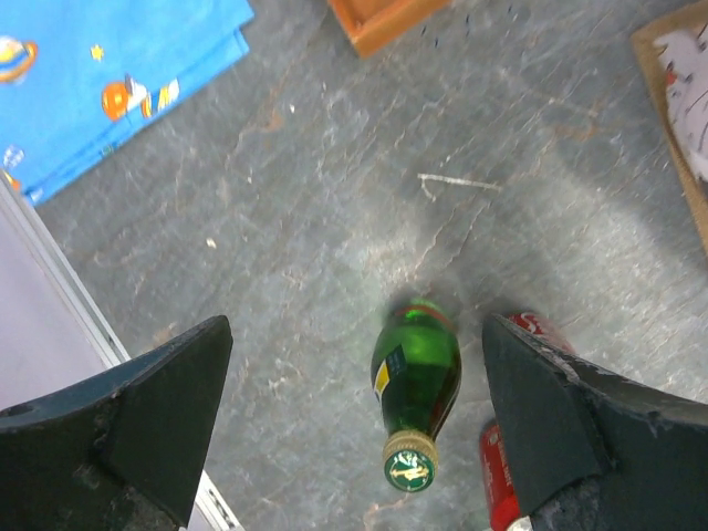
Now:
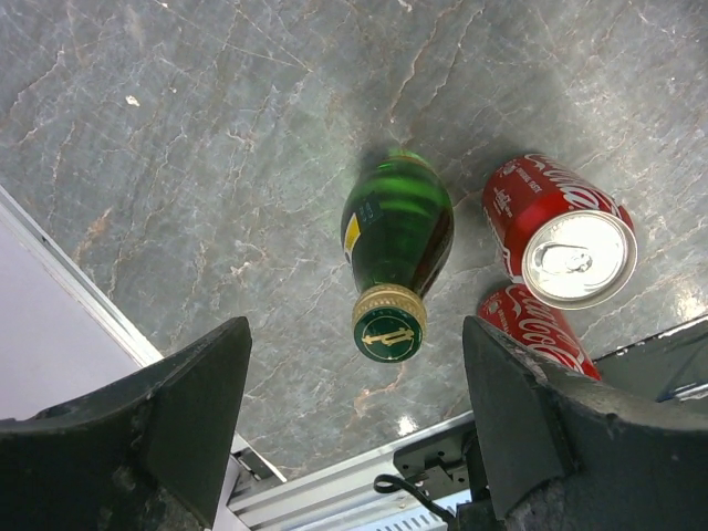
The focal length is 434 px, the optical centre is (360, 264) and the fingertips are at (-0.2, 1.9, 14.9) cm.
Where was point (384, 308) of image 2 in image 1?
[408, 450]
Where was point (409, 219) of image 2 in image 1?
[426, 372]
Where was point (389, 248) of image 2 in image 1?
[412, 397]
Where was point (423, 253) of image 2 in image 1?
[437, 401]
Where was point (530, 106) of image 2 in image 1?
[526, 275]
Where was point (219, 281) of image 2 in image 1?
[257, 392]
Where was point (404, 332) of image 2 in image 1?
[421, 470]
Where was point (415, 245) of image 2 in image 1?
[430, 394]
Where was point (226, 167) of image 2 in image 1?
[277, 299]
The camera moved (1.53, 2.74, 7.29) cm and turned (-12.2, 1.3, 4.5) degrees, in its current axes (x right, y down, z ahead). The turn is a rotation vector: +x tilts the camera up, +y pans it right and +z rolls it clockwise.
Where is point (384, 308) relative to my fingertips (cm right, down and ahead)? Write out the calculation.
Match in image 1: (408, 450)
Lens distortion: small
Without the rotation = (408, 450) rotated by (12.2, -1.3, -4.5) degrees = (405, 345)
Disparity in y = 345 − 308 = 37 px
Pixels from centre = 345 − 264 = 81 px
Depth = (focal length × move down − pixels from centre × move ahead) / disparity = (434 × 2.74 − 81 × 7.29) / 37 = (1189.16 − 590.49) / 37 = 598.67 / 37 = 16.2 cm
Right of the camera = (x − centre x) × depth / focal length = (384 − 360) × 16.2 / 434 = 0.9 cm
Down from the camera = (y − centre y) × depth / focal length = (308 − 264) × 16.2 / 434 = 1.6 cm
From the fingertips = (right, down, depth) − fingertips = (0.9, 1.6, 16.2) − (-0.2, 1.9, 14.9) = (1.1, -0.3, 1.3) cm
Would closing now pinch that exact spot? maybe
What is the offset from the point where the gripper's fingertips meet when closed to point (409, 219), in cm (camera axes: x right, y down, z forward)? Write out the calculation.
Match in image 1: (426, 372)
Lens distortion: small
Without the rotation = (426, 372) rotated by (12.2, -1.3, -4.5) degrees = (419, 272)
Disparity in y = 272 − 219 = 53 px
Pixels from centre = 272 − 264 = 8 px
Depth = (focal length × move down − pixels from centre × move ahead) / disparity = (434 × 2.74 − 8 × 7.29) / 53 = (1189.16 − 58.32) / 53 = 1130.84 / 53 = 21.3 cm
Right of the camera = (x − centre x) × depth / focal length = (409 − 360) × 21.3 / 434 = 2.4 cm
Down from the camera = (y − centre y) × depth / focal length = (219 − 264) × 21.3 / 434 = -2.2 cm
From the fingertips = (right, down, depth) − fingertips = (2.4, -2.2, 21.3) − (-0.2, 1.9, 14.9) = (2.6, -4.1, 6.4) cm
Would closing now pinch that exact spot? no
